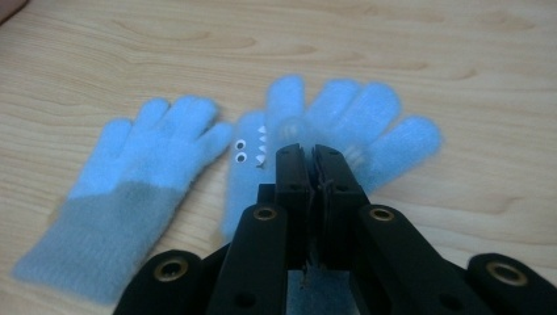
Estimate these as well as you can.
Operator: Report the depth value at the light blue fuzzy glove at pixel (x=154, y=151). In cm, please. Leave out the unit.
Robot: 17.1
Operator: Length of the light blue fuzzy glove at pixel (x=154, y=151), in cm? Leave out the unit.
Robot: 13.0
